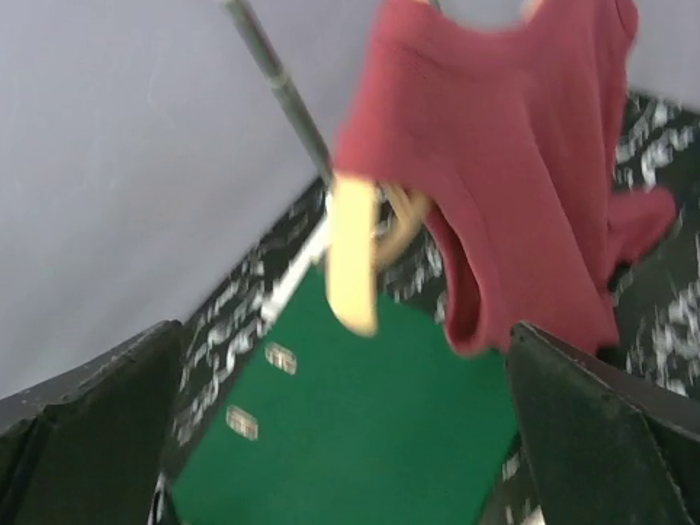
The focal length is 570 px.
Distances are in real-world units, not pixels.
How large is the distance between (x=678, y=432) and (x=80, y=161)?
0.640 metres

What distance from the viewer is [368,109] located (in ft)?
0.749

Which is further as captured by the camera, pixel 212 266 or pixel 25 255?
pixel 212 266

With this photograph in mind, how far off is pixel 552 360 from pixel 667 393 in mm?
23

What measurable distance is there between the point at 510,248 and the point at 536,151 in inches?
2.39

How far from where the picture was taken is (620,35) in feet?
1.449

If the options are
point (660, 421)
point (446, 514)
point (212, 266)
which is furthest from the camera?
point (212, 266)

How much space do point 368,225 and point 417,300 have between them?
1.478 feet

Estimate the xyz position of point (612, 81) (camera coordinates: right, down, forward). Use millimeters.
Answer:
(215, -148, 464)

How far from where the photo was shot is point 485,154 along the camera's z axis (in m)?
0.298

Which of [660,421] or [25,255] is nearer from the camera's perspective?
[660,421]

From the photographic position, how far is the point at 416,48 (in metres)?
0.228

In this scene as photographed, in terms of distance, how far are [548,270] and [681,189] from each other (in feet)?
1.115

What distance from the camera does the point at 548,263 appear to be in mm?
392

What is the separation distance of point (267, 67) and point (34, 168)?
0.866 ft

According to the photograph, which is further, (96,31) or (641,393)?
(96,31)

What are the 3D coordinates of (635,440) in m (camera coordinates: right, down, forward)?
(0.041, 0.026, 0.082)

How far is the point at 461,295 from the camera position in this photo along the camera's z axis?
360mm

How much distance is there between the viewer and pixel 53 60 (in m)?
0.540

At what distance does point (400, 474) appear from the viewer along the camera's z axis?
56.6cm

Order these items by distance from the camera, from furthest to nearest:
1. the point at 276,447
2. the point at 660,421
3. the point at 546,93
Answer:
the point at 276,447, the point at 546,93, the point at 660,421

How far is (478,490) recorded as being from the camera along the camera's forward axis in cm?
55.0

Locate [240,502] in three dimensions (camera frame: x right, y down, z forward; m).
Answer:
(-0.113, 0.247, 0.581)
